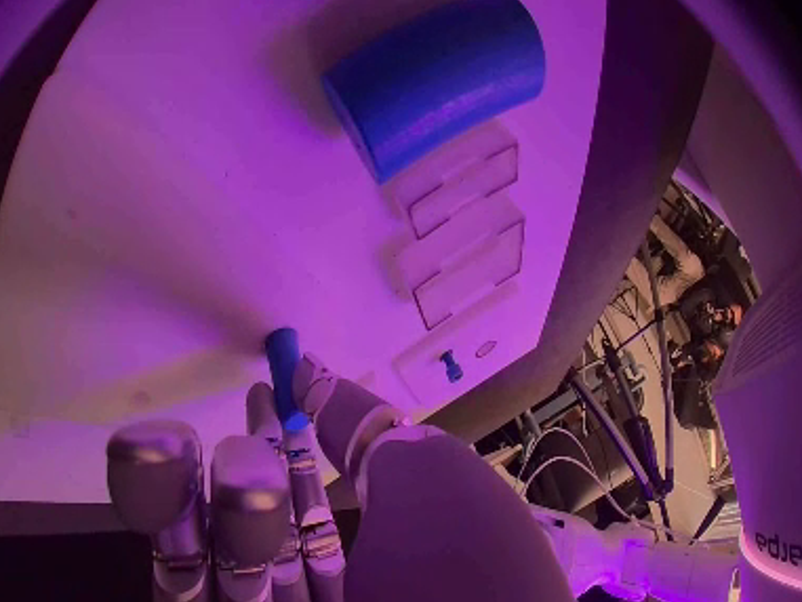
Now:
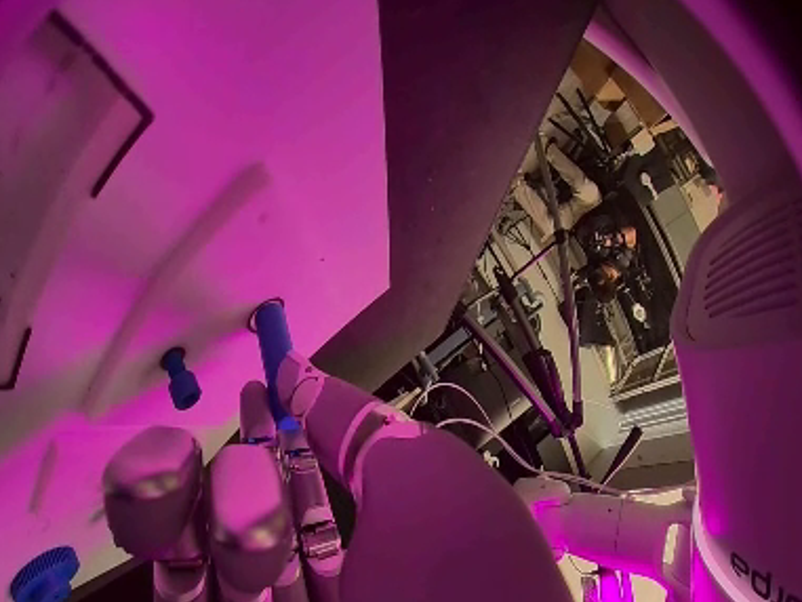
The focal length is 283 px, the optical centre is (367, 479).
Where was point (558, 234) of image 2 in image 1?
[657, 308]
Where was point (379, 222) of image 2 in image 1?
[545, 307]
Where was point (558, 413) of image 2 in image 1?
[651, 477]
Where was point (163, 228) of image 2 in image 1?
[480, 293]
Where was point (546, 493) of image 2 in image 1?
[634, 535]
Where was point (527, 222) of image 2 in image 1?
[633, 292]
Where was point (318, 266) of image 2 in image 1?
[513, 327]
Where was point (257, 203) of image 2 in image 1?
[509, 293]
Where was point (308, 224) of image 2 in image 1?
[519, 305]
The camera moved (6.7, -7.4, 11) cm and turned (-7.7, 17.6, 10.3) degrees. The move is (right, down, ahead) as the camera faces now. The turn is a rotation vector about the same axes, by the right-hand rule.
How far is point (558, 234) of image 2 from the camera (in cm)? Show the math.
Same point in image 1: (657, 308)
Lens distortion: too large to triangulate
Depth ≈ 45.0 cm
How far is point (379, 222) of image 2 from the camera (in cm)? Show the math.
Same point in image 1: (545, 307)
Lens distortion: too large to triangulate
Depth ≈ 14.0 cm
